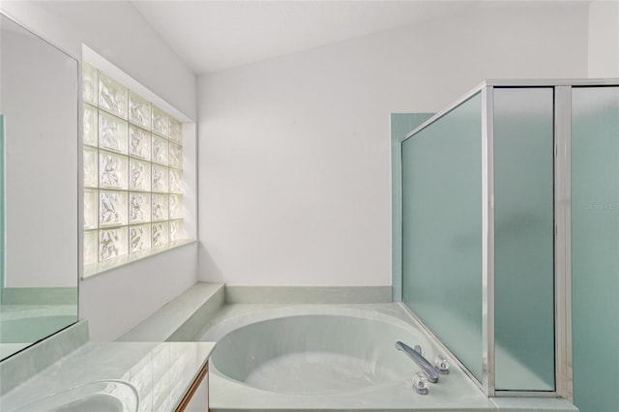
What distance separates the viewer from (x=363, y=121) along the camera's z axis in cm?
232

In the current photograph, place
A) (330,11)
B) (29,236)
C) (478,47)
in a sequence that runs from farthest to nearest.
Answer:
(478,47), (330,11), (29,236)

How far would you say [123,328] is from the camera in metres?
1.43

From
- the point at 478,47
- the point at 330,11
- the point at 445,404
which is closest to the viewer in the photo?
the point at 445,404

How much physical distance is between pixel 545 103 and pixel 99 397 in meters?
1.68

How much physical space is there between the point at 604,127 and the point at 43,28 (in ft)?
6.52

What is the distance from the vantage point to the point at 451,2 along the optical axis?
6.91 feet

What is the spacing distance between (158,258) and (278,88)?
1.46 meters

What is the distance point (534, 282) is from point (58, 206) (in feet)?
5.65

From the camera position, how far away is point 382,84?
231cm

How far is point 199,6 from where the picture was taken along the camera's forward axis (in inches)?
62.9

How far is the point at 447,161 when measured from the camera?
1.50 metres

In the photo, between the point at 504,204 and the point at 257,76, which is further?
the point at 257,76

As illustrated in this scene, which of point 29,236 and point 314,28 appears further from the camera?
point 314,28

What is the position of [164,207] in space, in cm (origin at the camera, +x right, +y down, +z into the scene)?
(-102, 1, 218)

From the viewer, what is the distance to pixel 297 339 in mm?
2145

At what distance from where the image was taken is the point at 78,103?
118cm

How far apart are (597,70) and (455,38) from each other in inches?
39.5

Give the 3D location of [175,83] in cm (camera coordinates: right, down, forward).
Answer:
(-86, -79, 200)

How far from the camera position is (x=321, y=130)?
7.65ft

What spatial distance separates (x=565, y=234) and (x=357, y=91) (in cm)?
164

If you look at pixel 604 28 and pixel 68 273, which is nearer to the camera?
pixel 68 273

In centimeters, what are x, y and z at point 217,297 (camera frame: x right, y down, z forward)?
(-66, 65, 220)
